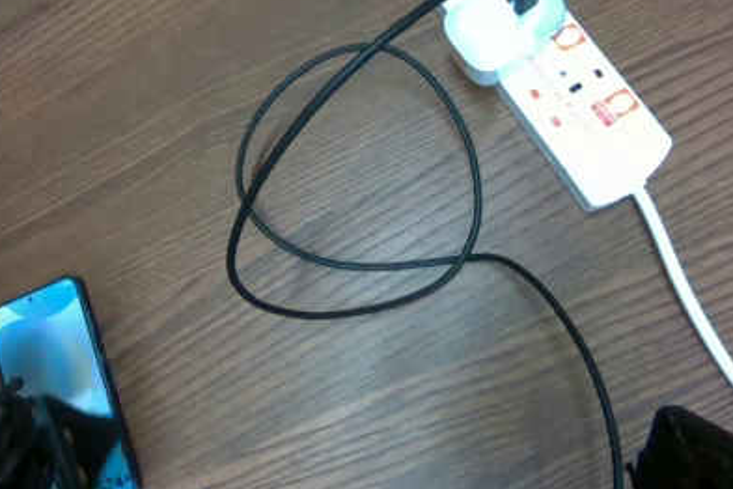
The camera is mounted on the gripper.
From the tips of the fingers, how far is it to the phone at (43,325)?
About 15.5 in
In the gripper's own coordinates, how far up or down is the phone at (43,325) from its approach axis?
Down by 6.9 in
